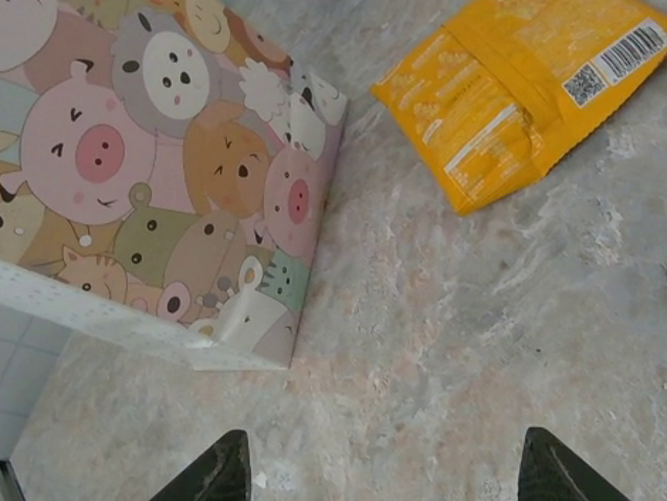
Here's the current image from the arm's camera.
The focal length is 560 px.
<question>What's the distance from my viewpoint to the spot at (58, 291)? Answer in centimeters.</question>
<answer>26.7</answer>
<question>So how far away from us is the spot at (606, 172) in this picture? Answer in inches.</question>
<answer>9.5</answer>
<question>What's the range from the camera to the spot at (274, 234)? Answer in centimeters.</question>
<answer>33.6</answer>
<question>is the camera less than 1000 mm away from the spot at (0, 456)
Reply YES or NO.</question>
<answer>YES</answer>
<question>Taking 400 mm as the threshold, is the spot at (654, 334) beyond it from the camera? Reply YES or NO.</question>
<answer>NO</answer>
